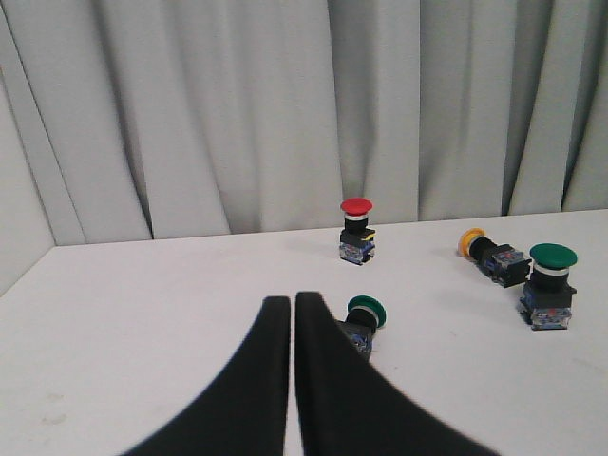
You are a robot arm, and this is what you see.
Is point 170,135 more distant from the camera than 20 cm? Yep.
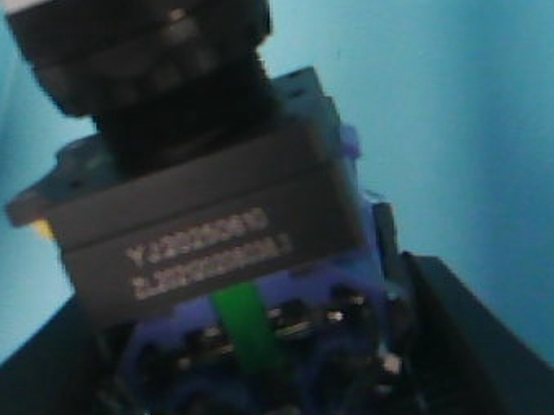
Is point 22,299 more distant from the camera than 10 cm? Yep.
